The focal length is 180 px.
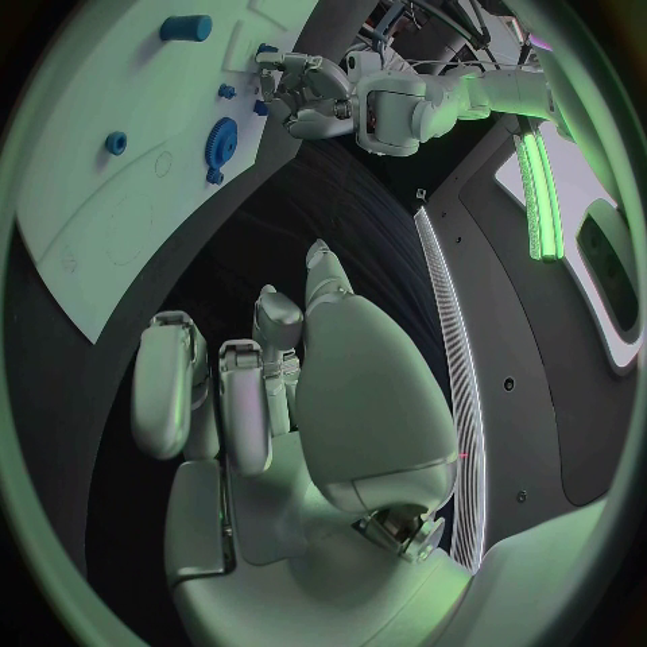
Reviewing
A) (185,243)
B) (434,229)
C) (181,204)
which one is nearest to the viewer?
(181,204)

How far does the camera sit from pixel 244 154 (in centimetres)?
27.3

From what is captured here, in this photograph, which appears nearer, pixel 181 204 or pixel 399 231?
pixel 181 204

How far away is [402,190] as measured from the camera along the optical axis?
90.45 inches

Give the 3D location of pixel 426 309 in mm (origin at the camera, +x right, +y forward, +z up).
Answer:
(966, 1448, 101)

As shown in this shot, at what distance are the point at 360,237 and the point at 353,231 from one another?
0.065 meters

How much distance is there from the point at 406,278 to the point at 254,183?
1.373m

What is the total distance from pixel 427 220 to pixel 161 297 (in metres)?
2.893

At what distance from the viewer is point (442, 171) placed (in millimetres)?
1985

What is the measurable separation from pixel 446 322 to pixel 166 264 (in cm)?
190.2

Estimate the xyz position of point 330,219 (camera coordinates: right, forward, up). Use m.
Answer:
(0.087, 1.155, 0.568)

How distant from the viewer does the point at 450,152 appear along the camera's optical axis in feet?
5.822

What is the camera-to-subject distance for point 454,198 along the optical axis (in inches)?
71.35

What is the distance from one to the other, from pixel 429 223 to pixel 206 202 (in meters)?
2.741

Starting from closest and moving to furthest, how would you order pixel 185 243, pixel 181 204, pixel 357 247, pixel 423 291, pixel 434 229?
pixel 181 204 → pixel 185 243 → pixel 357 247 → pixel 423 291 → pixel 434 229

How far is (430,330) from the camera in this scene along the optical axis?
1.353m

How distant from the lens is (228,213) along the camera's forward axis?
1.226ft

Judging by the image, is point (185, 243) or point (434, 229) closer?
point (185, 243)

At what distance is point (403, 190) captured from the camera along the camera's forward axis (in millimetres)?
2296

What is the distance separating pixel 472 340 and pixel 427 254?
1.114 metres

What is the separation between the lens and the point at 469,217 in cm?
153.6

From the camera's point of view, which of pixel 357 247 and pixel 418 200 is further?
pixel 418 200

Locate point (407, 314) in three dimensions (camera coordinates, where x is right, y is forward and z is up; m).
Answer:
(0.654, 1.233, 0.052)
